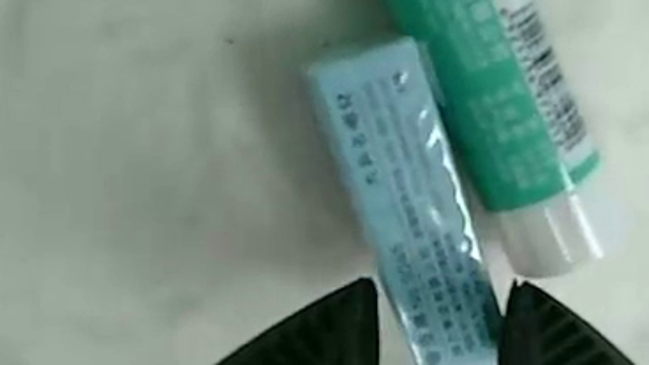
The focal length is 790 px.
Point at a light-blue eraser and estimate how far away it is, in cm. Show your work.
Location: (413, 217)
Edge pixels: (370, 244), (467, 212)
Size in the image = √((467 − 370)² + (244 − 212)²) = 102 px
True size ≈ 1.7 cm
Depth = focal length × true size / size in the image = 790 × 1.7 / 102 = 13.2 cm
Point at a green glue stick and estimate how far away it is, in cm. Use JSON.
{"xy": [478, 43], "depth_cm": 12.6}
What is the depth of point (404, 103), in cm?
12.5
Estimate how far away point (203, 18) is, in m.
0.128
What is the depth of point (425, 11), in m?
0.126
